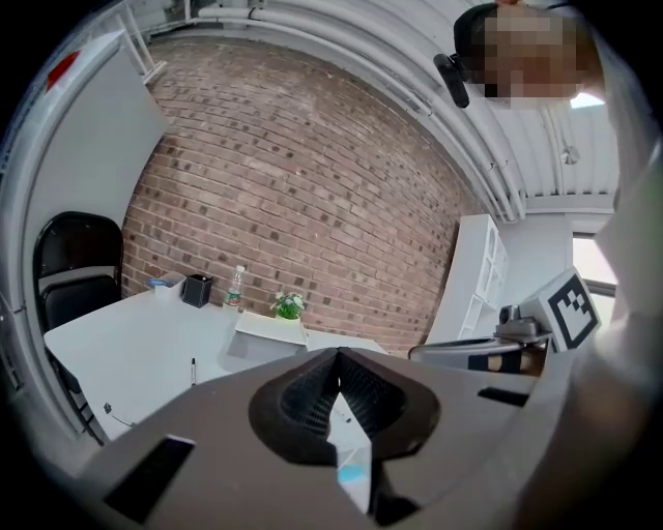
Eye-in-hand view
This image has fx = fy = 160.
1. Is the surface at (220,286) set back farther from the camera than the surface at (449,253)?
No
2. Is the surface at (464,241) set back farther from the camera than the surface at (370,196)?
Yes
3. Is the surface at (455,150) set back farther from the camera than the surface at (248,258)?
Yes
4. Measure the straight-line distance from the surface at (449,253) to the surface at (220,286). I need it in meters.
1.670
